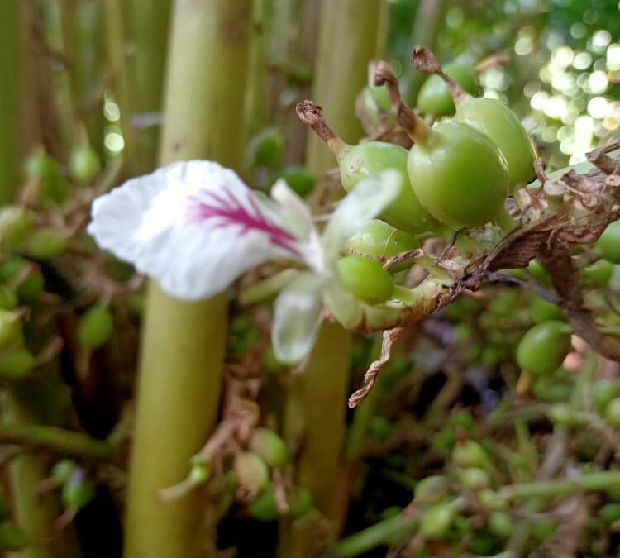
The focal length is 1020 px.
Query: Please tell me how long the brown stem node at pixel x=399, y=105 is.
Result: 0.4 inches end to end.
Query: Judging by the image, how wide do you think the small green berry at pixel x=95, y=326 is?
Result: I'd estimate 0.4 inches.
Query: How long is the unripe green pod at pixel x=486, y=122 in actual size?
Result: 1.0 inches, roughly.
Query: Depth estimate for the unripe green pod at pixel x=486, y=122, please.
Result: It's roughly 5.5 inches from the lens.
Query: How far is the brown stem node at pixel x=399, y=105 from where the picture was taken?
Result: About 4.8 inches from the camera.
